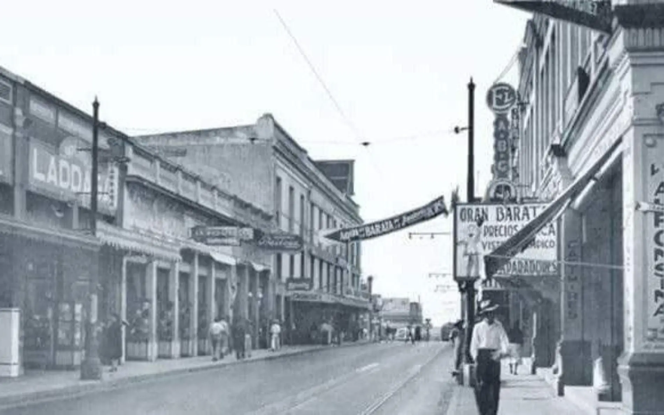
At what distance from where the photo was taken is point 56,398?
855 inches

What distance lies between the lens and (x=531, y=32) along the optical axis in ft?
112

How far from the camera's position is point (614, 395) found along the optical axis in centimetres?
1752

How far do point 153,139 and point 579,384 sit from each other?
41024mm

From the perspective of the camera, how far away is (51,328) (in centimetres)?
3084

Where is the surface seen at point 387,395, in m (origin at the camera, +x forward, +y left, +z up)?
(23.59, -1.15, -3.94)

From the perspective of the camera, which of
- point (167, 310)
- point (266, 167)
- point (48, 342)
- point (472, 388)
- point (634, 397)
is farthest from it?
point (266, 167)

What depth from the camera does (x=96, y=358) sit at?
2634cm

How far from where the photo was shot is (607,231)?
2066 cm

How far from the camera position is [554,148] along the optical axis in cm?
2286

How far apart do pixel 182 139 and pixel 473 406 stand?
43077 millimetres

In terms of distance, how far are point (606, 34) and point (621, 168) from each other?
3.19 metres

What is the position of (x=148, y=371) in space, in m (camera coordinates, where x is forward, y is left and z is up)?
(29.80, 4.87, -4.35)

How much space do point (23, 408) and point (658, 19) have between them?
12128mm

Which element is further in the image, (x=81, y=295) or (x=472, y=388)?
(x=81, y=295)

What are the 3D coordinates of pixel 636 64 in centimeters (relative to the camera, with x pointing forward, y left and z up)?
(1326, -358, 168)

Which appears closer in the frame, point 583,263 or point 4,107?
point 583,263

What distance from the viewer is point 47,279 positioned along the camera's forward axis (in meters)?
30.7

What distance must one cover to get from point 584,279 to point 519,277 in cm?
142

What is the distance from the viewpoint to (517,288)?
29.0m

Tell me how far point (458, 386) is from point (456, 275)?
4.03 metres

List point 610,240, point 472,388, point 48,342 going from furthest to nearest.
point 48,342 → point 472,388 → point 610,240
